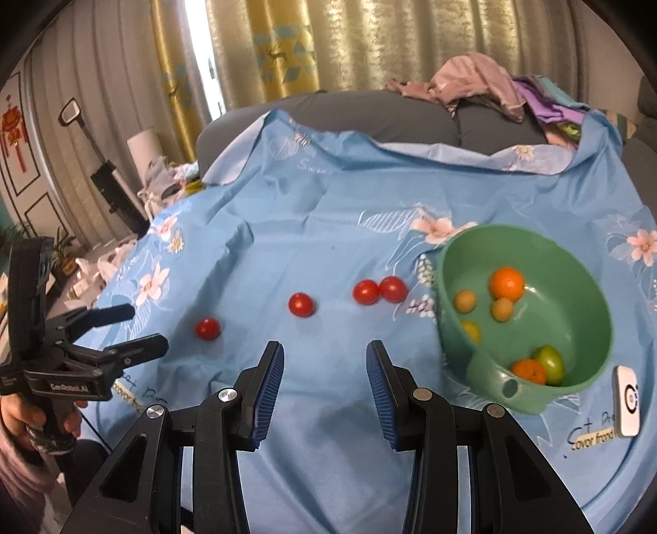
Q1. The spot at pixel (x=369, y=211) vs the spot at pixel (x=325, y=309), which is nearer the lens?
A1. The spot at pixel (x=325, y=309).

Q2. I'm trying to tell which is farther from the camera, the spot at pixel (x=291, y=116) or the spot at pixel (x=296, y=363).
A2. The spot at pixel (x=291, y=116).

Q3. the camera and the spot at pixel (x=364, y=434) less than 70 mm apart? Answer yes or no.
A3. No.

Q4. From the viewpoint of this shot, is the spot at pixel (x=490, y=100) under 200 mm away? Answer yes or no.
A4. No.

